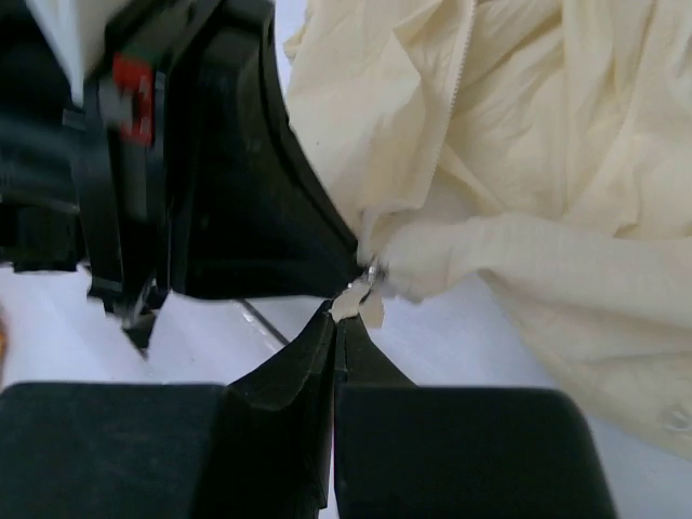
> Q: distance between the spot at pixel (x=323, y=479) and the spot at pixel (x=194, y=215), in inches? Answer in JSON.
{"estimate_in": 3.8}
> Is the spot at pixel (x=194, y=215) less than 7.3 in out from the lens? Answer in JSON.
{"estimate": true}
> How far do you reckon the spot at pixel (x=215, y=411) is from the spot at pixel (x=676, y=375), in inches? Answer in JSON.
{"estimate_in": 12.9}
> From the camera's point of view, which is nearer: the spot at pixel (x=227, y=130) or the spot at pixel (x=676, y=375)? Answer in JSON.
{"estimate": "spot at pixel (x=227, y=130)"}
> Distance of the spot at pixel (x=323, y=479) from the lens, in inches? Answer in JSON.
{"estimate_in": 2.4}
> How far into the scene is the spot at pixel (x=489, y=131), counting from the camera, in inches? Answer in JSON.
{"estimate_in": 12.7}
